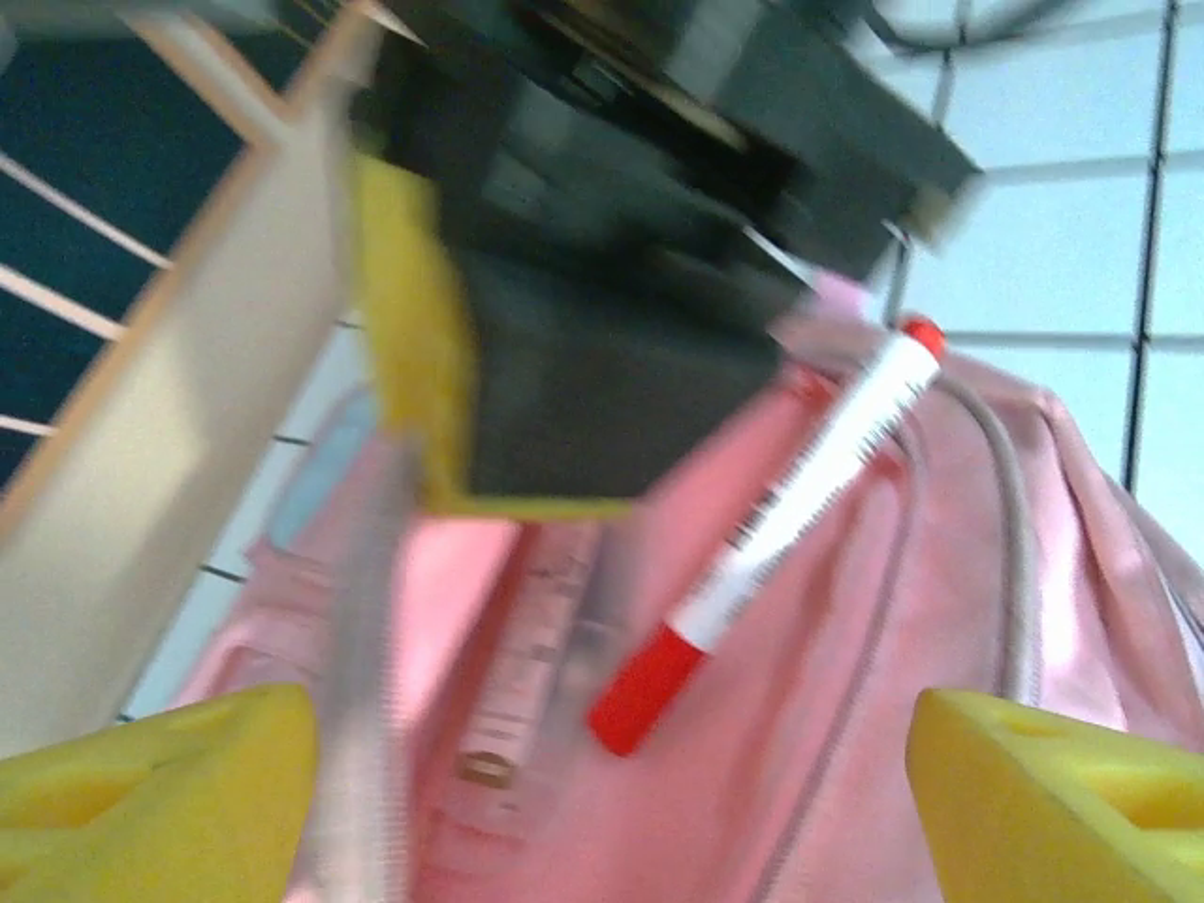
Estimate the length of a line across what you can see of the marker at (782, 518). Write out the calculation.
True span ≈ 14.6 cm
Edge pixels: (602, 742), (937, 327)
Span in the image = √((937 - 602)² + (742 - 327)²) = 533 px
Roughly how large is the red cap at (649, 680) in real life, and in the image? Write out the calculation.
True span ≈ 3.9 cm
Edge pixels: (602, 744), (681, 639)
Span in the image = √((681 - 602)² + (744 - 639)²) = 131 px
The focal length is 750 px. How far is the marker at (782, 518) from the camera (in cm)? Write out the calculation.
Distance from the camera = focal length · true span / span in the image = 750 · 14.6 / 533 = 20.5 cm
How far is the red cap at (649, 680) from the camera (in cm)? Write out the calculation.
Distance from the camera = focal length · true span / span in the image = 750 · 3.9 / 131 = 22.3 cm
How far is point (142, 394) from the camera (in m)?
0.48
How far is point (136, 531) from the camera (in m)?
0.48
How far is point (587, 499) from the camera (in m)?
0.12
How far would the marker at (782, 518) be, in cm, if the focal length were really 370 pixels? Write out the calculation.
Distance from the camera = focal length · true span / span in the image = 370 · 14.6 / 533 = 10.1 cm
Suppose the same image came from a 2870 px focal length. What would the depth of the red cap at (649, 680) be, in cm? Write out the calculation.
Distance from the camera = focal length · true span / span in the image = 2870 · 3.9 / 131 = 85.4 cm
